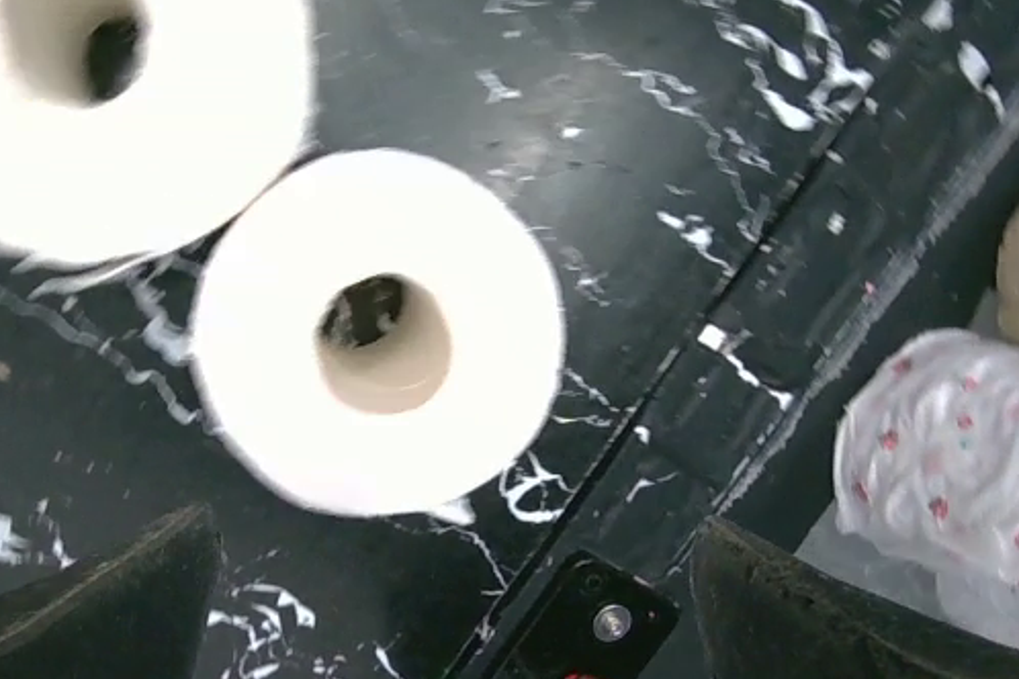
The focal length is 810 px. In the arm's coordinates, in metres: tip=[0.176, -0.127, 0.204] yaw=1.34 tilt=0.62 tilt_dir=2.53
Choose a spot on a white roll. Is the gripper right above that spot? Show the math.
White roll: at (389, 426)
Spot straight below the gripper: (374, 400)
Error right in the image ~ 0.003 m
Error up in the image ~ -0.005 m
Image right, in the arm's axes = (cos(yaw), sin(yaw)) = (cos(1.34), sin(1.34)) = (0.229, 0.973)
Image up, in the arm's axes = (-sin(yaw), cos(yaw)) = (-0.973, 0.229)
Move = error right * image right + error up * image up = 0.003 * (0.229, 0.973) + (-0.005) * (-0.973, 0.229) = (0.006, 0.002) m
Goal = tip + move = (0.176, -0.127) + (0.006, 0.002) = (0.182, -0.125) m
Length of the move = sqrt(0.006**2 + 0.002**2) = 0.006 m
Lined up (within 0.02 m)? 0.006 < 0.02, so yes
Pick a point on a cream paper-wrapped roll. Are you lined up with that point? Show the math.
Cream paper-wrapped roll: at (981, 455)
Spot straight below the gripper: (374, 400)
Error right in the image ~ 0.248 m
Error up in the image ~ -0.042 m
Image right, in the arm's axes = (cos(yaw), sin(yaw)) = (cos(1.34), sin(1.34)) = (0.229, 0.973)
Image up, in the arm's axes = (-sin(yaw), cos(yaw)) = (-0.973, 0.229)
Move = error right * image right + error up * image up = 0.248 * (0.229, 0.973) + (-0.042) * (-0.973, 0.229) = (0.098, 0.232) m
Goal = tip + move = (0.176, -0.127) + (0.098, 0.232) = (0.274, 0.105) m
Length of the move = sqrt(0.098**2 + 0.232**2) = 0.252 m
Lined up (within 0.02 m)? 0.252 >= 0.02, so no
